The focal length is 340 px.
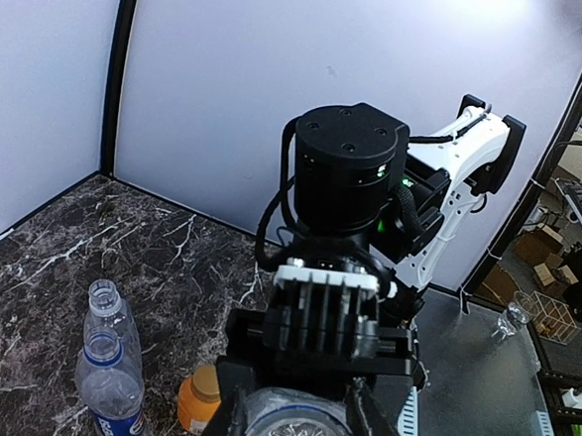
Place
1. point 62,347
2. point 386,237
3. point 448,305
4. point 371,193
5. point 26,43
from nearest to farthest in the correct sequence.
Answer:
1. point 371,193
2. point 386,237
3. point 62,347
4. point 26,43
5. point 448,305

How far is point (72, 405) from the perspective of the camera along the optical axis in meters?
0.334

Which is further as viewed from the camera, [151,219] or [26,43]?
[151,219]

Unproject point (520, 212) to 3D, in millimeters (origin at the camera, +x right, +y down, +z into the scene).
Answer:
(522, -12, 656)

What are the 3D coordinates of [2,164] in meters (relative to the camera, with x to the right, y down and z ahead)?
(-0.554, -0.101, 0.484)

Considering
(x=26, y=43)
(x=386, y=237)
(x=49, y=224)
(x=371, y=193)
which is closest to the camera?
(x=371, y=193)

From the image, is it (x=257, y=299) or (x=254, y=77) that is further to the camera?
(x=254, y=77)

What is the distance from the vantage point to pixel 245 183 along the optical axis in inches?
31.48

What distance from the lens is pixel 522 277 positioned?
2559 mm

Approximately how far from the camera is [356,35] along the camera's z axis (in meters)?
0.589

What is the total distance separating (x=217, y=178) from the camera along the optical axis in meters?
0.809

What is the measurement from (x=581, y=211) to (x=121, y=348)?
2.609 feet

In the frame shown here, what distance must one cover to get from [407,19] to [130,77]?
2.125ft

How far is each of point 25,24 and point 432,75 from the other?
775mm

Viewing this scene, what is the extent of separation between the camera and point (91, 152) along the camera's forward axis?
2.525 ft

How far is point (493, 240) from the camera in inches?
28.37

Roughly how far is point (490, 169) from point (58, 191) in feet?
2.864

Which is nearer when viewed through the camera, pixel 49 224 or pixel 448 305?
pixel 49 224

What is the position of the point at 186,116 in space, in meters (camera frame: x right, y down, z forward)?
(-0.244, -0.237, 0.749)

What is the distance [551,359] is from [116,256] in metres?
2.805

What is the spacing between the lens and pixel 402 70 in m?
0.602

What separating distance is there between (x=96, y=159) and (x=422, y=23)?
845 mm

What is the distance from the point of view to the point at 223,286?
0.612 metres
